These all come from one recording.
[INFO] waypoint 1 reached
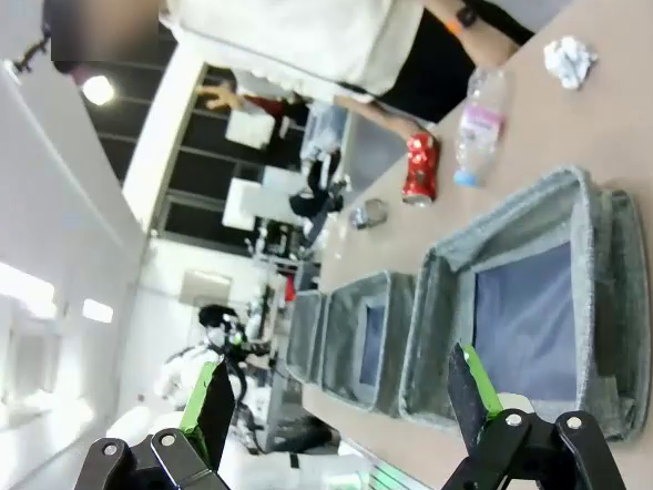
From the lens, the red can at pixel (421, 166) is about 0.7 metres away.
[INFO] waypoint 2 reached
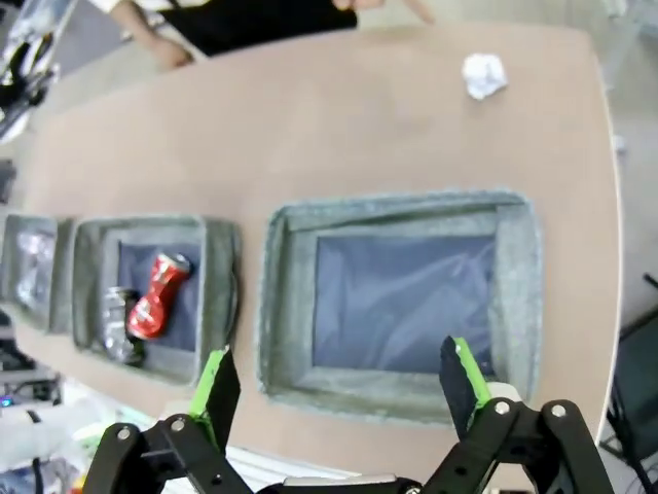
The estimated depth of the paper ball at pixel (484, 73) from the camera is 0.4 metres.
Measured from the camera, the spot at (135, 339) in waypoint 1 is 4.9 metres away.
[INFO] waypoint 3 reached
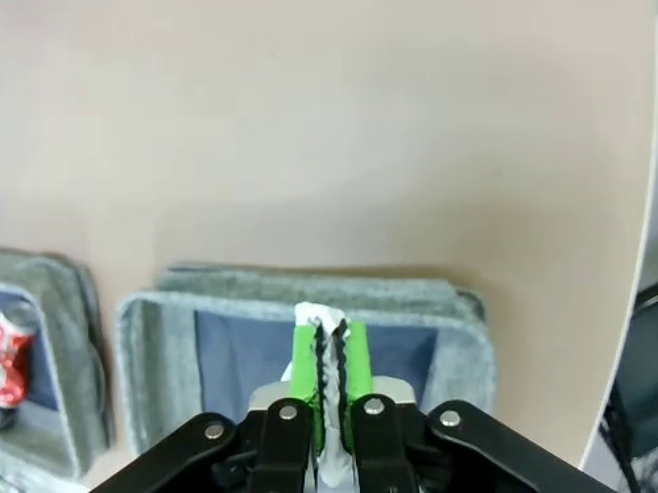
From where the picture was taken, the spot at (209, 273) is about 0.4 metres away.
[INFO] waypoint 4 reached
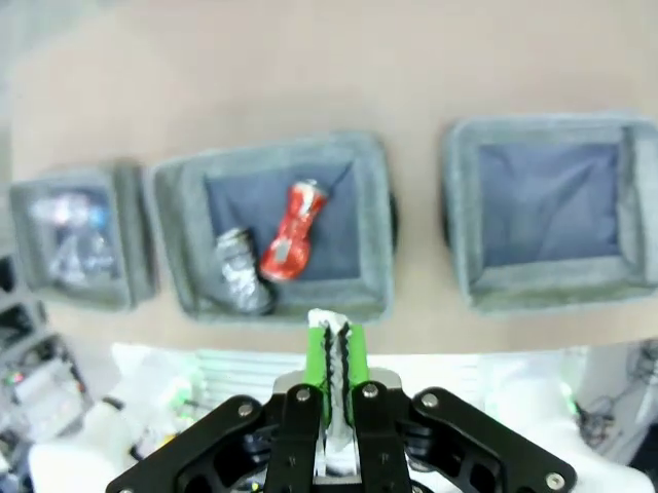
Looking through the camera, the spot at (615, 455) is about 1.4 metres away.
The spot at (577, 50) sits 0.4 metres from the camera.
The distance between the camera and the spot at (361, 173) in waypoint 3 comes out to 0.4 metres.
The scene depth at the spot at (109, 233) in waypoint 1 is 3.9 metres.
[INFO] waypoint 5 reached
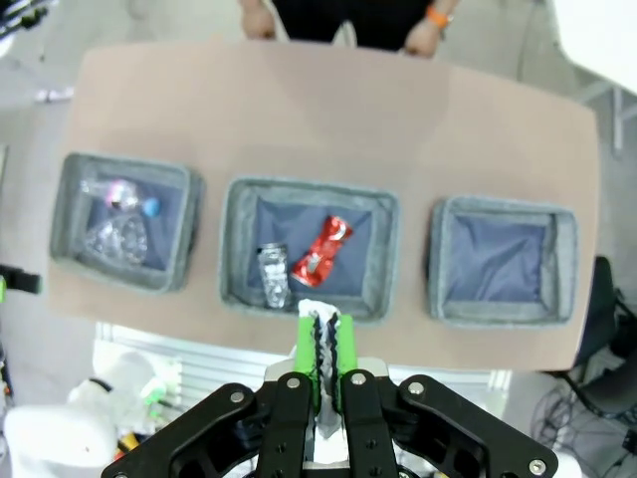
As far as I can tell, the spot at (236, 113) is 0.6 metres from the camera.
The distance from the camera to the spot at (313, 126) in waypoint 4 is 0.5 metres.
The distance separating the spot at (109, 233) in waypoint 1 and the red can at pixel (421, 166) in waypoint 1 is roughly 4.0 metres.
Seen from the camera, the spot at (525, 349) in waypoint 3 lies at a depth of 0.4 metres.
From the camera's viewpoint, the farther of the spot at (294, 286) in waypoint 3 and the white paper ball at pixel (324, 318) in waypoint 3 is the spot at (294, 286) in waypoint 3.
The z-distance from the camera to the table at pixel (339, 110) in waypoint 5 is 0.6 metres.
